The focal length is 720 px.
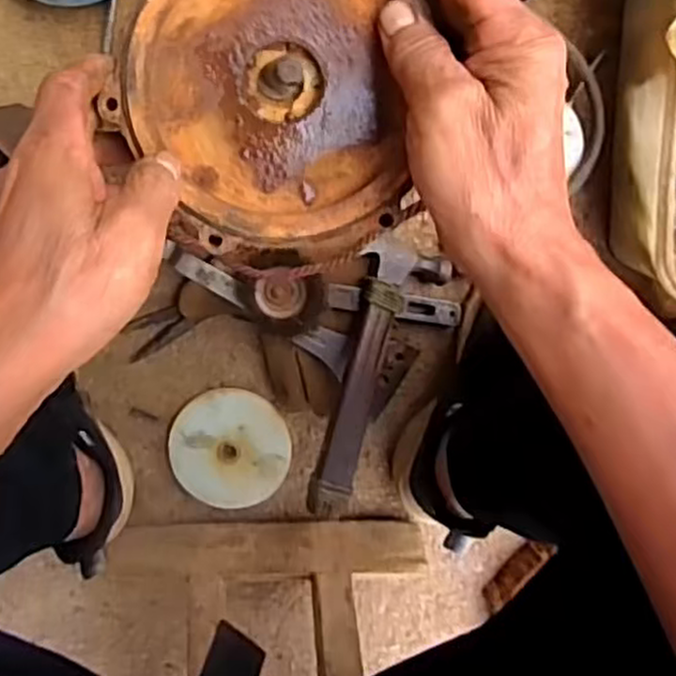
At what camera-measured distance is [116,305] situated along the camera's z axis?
245mm

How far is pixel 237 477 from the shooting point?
710 millimetres

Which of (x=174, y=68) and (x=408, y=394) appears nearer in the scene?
(x=174, y=68)

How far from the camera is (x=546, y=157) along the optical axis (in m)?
0.283

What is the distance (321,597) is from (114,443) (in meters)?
0.228

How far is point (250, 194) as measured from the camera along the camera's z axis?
33.0cm

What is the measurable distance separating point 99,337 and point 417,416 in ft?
1.671

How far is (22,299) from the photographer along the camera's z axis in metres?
0.227

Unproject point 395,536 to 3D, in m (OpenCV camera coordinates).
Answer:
(0.041, 0.170, 0.737)

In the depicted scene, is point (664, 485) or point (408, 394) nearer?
point (664, 485)

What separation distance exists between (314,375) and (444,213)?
414mm

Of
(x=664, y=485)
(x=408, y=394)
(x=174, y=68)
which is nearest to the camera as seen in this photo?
(x=664, y=485)

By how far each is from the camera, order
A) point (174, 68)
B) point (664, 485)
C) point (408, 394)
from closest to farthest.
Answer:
1. point (664, 485)
2. point (174, 68)
3. point (408, 394)

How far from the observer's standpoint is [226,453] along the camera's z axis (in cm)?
70.1

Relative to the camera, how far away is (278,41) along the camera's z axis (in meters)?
0.311

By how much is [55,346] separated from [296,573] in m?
0.532

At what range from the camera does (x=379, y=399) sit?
0.714 metres

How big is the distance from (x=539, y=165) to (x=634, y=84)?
0.408 metres

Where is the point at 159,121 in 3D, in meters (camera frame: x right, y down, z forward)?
(-0.082, -0.099, 0.310)

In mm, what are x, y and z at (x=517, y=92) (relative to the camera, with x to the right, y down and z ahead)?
(65, -94, 276)

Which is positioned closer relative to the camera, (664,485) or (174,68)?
(664,485)

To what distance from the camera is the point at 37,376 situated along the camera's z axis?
0.232m
